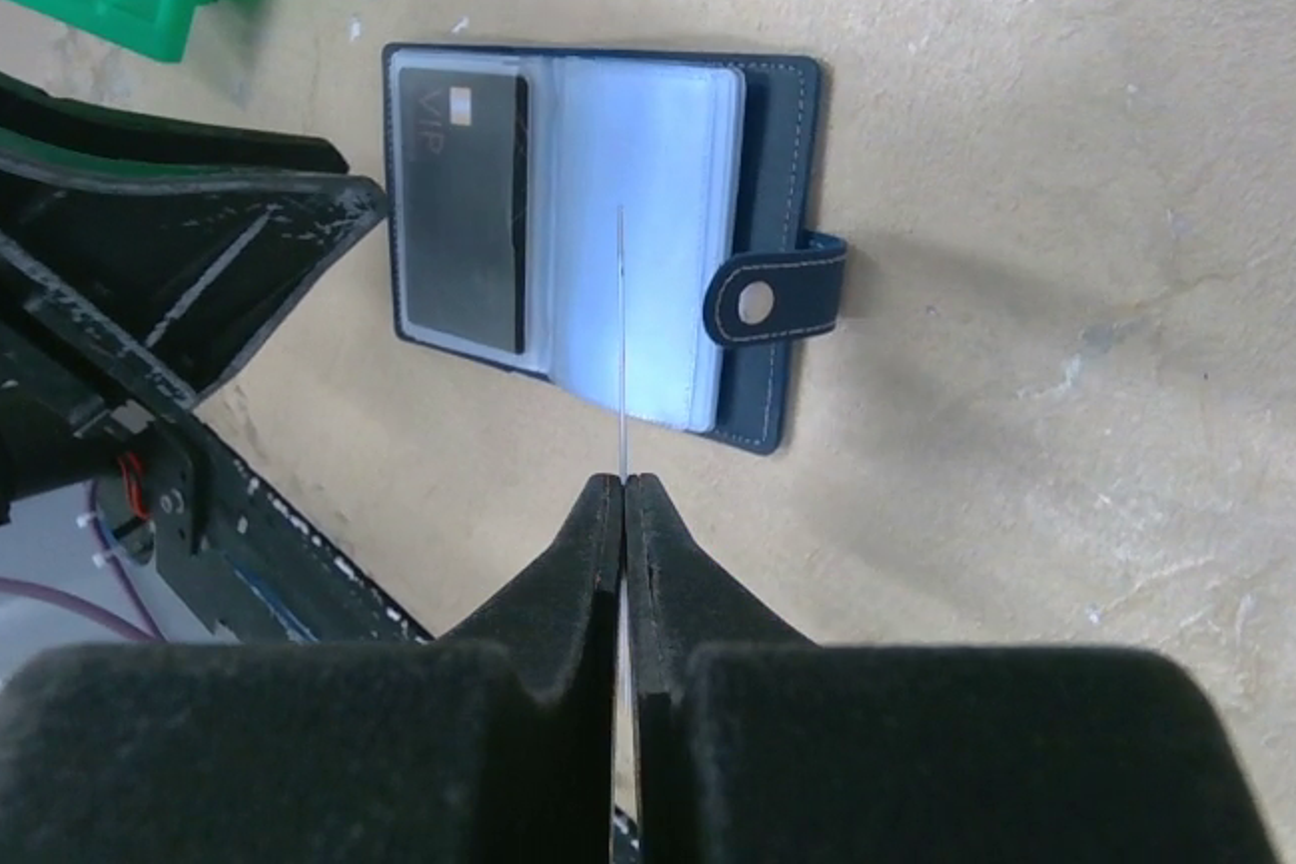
Q1. Which horizontal direction in the frame leads the card holder at pixel (667, 136) to the grey credit card?
[A] right
[B] left
A1. B

Q2. Is the card holder at pixel (667, 136) wider than 0.16 metres across?
[A] No
[B] Yes
A2. A

